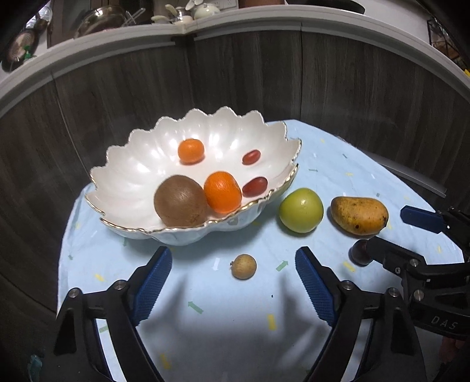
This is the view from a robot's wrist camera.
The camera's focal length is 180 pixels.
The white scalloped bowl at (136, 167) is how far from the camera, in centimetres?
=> 26.4 cm
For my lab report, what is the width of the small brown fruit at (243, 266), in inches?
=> 0.9 in
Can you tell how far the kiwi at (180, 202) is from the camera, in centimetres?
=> 15.6 cm
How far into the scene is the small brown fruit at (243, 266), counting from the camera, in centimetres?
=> 14.8 cm
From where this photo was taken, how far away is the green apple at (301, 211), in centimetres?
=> 16.3 cm
